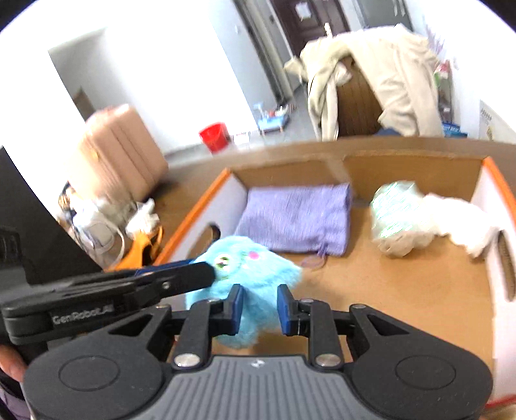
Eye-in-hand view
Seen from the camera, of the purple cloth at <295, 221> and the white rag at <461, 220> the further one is the purple cloth.
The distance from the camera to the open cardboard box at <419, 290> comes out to 18 cm.
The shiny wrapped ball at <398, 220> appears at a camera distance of 19 cm.
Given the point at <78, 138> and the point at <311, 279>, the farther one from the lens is the point at <78, 138>.
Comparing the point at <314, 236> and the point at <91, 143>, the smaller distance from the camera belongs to the point at <314, 236>.
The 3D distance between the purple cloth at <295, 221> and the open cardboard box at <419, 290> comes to 15 cm.
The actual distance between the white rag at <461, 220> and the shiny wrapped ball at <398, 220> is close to 8 cm.
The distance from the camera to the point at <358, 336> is 7 cm.
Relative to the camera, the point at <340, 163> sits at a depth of 26 cm.
